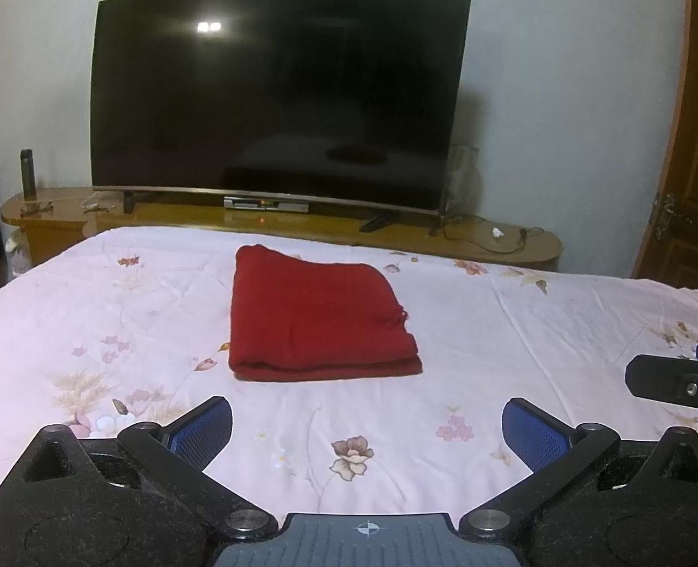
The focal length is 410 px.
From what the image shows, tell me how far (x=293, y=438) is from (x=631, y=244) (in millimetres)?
1738

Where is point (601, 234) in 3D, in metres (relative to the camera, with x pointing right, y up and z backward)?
(1.051, 0.218, -1.491)

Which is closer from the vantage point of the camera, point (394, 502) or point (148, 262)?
point (394, 502)

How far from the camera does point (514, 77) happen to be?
4.193 ft

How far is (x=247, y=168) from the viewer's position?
1219mm

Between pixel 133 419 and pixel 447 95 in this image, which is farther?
pixel 447 95

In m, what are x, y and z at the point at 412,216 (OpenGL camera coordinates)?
(0.200, 0.214, -1.301)

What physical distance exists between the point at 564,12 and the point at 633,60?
0.346 metres

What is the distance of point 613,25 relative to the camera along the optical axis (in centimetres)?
112.2

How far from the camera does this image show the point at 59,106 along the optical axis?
1334mm

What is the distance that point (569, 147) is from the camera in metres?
1.364

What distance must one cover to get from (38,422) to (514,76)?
1591mm

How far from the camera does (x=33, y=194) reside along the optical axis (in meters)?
1.353

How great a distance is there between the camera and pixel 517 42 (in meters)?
1.218

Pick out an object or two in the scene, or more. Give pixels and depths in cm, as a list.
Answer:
- folded red garment (316, 315): 48.5 cm
- bed sheet (533, 340): 57.6 cm

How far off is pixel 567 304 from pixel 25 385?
0.851m

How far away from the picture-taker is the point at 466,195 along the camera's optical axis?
1344mm

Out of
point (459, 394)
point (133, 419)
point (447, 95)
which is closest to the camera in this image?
point (133, 419)
